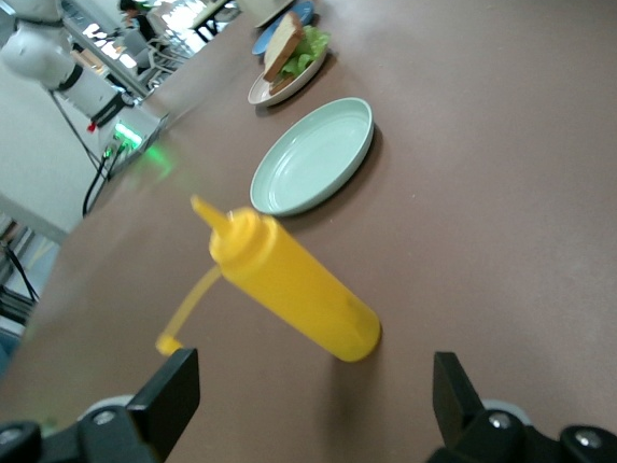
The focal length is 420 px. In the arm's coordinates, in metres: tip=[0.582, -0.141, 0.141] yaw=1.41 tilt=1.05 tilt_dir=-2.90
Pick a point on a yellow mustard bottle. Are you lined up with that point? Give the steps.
Yellow mustard bottle: pixel (256, 255)
Going straight down, the gripper lands at: (463, 450)
Offset right in the picture: about -0.055 m
Offset up in the picture: about 0.085 m
Picture right, in the arm's axes = (cos(yaw), sin(yaw)) = (cos(1.41), sin(1.41)) = (0.160, 0.987)
Picture up, in the arm's axes = (-sin(yaw), cos(yaw)) = (-0.987, 0.160)
Move = offset right * picture right + offset up * picture up = -0.055 * (0.160, 0.987) + 0.085 * (-0.987, 0.160) = (-0.093, -0.041) m
Goal = tip + move = (0.582, -0.141) + (-0.093, -0.041) = (0.489, -0.182) m
Length of the move = sqrt((-0.093)^2 + (-0.041)^2) = 0.102 m
Lined up (within 0.02 m)? 0.102 >= 0.02, so no
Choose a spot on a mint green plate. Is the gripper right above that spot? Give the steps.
Mint green plate: pixel (314, 158)
Going straight down, the gripper lands at: (463, 450)
Offset right in the picture: about -0.125 m
Offset up in the picture: about 0.378 m
Picture right, in the arm's axes = (cos(yaw), sin(yaw)) = (cos(1.41), sin(1.41)) = (0.160, 0.987)
Picture up, in the arm's axes = (-sin(yaw), cos(yaw)) = (-0.987, 0.160)
Move = offset right * picture right + offset up * picture up = -0.125 * (0.160, 0.987) + 0.378 * (-0.987, 0.160) = (-0.393, -0.063) m
Goal = tip + move = (0.582, -0.141) + (-0.393, -0.063) = (0.189, -0.204) m
Length of the move = sqrt((-0.393)^2 + (-0.063)^2) = 0.398 m
Lined up (within 0.02 m)? 0.398 >= 0.02, so no
